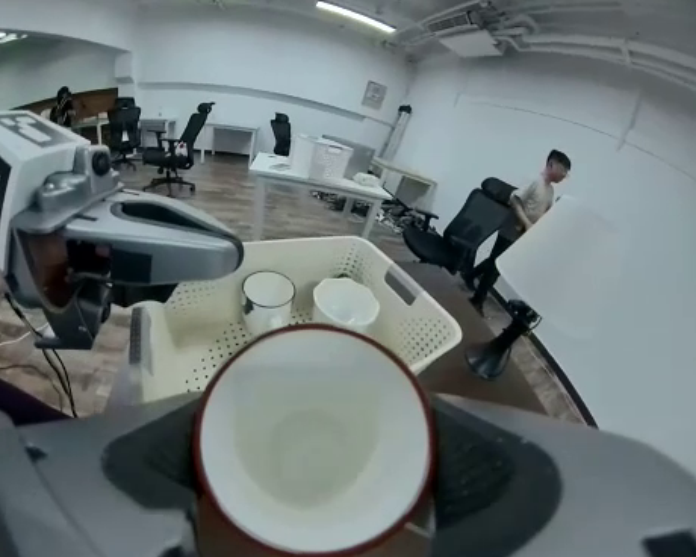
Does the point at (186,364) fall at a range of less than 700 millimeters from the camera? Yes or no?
yes

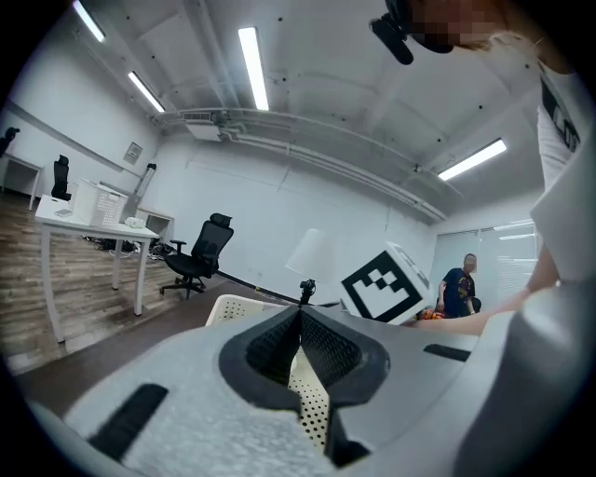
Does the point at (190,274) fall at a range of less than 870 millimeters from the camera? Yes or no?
no

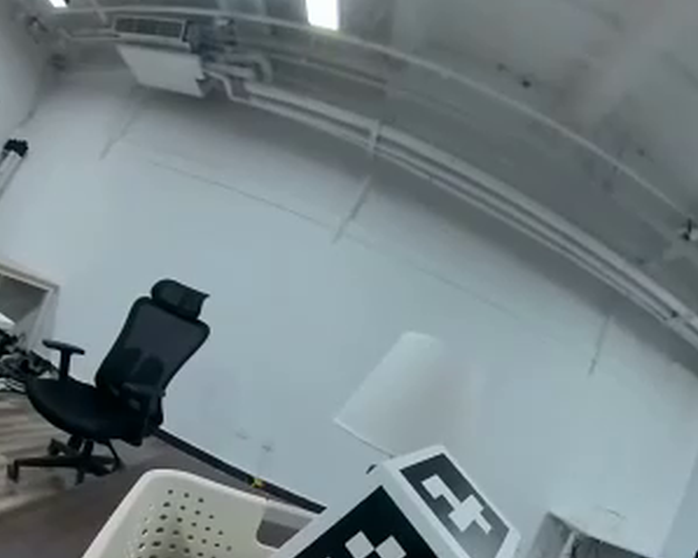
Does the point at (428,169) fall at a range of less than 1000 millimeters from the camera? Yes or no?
no

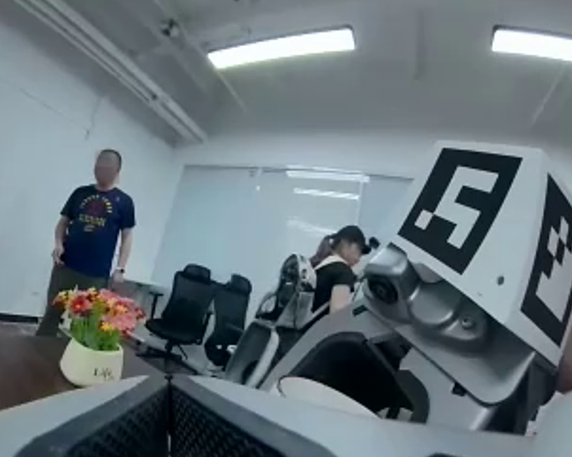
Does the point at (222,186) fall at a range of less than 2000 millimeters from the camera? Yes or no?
no

